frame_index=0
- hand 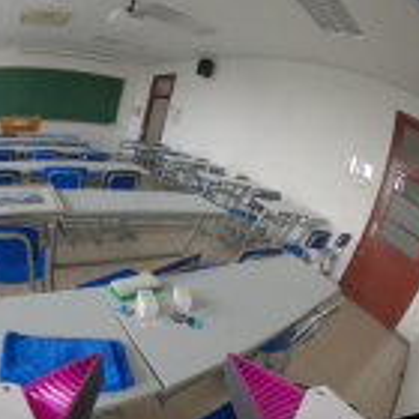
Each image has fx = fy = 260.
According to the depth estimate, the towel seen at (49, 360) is 42 centimeters from the camera.
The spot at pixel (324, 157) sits 379 centimeters from the camera.
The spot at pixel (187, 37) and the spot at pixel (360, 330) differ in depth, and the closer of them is the spot at pixel (360, 330).
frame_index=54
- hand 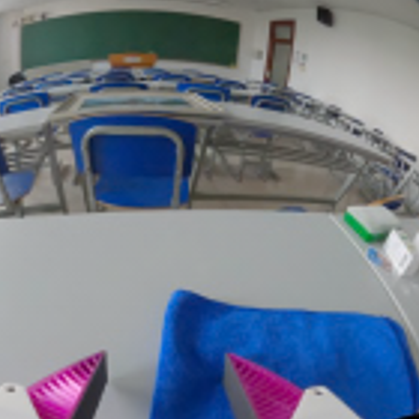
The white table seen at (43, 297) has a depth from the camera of 21 centimeters.
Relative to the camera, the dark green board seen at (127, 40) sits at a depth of 528 centimeters.
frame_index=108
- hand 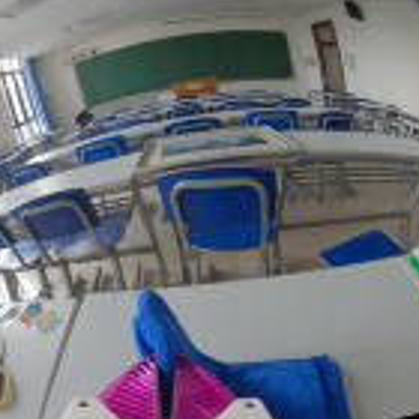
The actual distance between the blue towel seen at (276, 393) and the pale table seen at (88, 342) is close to 28 centimeters.
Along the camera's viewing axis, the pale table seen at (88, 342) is 32 centimeters out.
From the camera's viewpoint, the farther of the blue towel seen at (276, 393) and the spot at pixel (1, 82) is the spot at pixel (1, 82).
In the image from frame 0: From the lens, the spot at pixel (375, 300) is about 335 centimeters away.
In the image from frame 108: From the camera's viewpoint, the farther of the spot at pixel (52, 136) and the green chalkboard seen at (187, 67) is the green chalkboard seen at (187, 67).
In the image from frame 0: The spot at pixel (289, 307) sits 100 centimeters from the camera.
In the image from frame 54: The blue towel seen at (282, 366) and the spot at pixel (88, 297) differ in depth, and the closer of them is the blue towel seen at (282, 366).
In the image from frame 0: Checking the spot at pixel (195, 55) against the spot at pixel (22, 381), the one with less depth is the spot at pixel (22, 381).
